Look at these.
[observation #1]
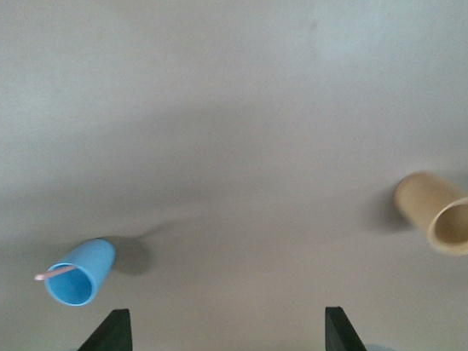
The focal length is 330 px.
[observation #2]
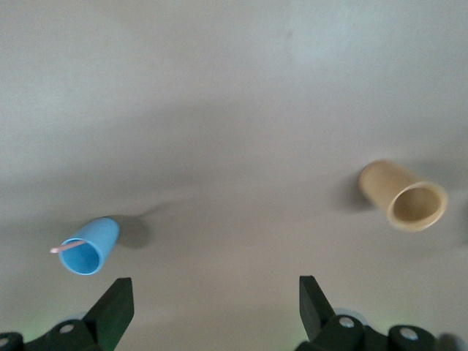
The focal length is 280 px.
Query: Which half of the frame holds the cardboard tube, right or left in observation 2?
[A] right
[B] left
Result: [A] right
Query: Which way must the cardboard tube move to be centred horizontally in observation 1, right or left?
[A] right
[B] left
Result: [B] left
